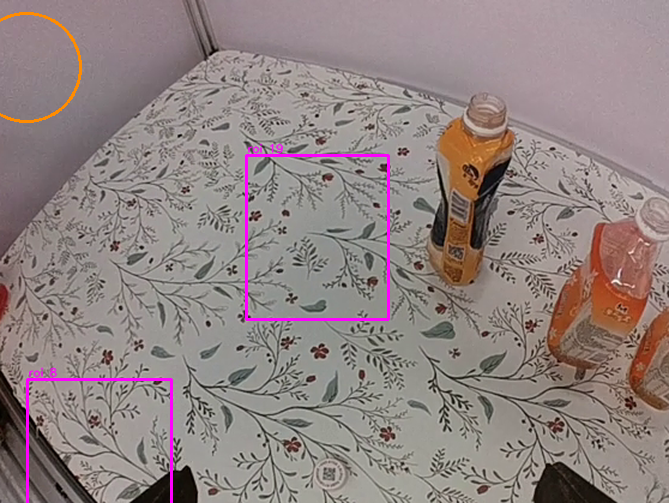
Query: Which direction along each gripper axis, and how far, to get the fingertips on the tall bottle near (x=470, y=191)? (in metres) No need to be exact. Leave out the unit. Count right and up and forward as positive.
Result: 0.08, 0.03, 0.22
